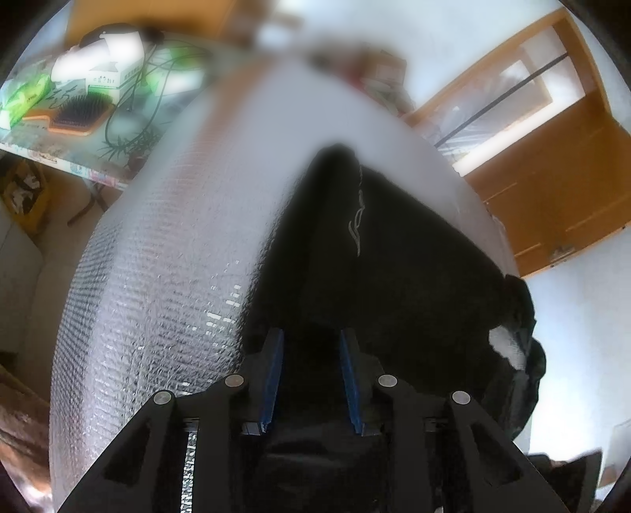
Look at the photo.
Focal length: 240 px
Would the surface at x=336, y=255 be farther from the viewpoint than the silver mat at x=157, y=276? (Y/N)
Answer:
Y
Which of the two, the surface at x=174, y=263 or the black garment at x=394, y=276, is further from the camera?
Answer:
the black garment at x=394, y=276
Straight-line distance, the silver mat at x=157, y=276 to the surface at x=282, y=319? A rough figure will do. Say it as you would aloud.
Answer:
seven centimetres
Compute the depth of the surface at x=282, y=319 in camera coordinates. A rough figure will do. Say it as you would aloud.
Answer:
thirteen centimetres
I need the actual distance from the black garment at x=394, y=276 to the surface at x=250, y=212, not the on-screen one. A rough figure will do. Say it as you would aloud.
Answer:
thirteen centimetres
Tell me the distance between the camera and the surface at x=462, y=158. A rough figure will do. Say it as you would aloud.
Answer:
one hundred fifty-four centimetres
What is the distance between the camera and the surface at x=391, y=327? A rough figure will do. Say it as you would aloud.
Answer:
eighteen centimetres
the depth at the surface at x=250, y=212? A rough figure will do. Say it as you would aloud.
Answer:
sixteen centimetres
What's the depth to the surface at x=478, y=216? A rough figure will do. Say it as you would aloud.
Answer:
forty-five centimetres
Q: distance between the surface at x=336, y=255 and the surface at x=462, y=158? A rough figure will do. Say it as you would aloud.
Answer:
two hundred one centimetres
